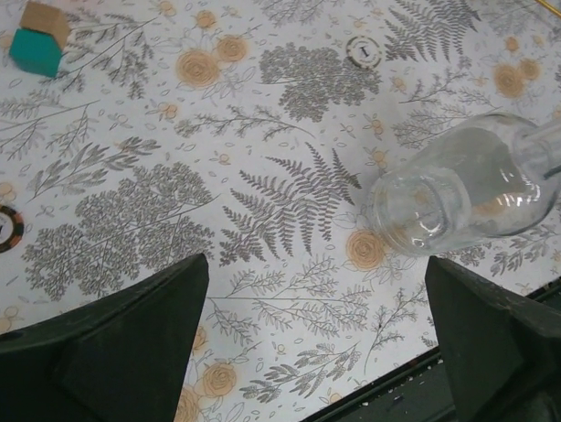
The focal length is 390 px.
The forward distance from the fingertips along the gripper's pointing direction to the round token located at column 365, row 54 is 329 mm.
Relative to the gripper, the teal cube located at column 37, row 54 is on the left.
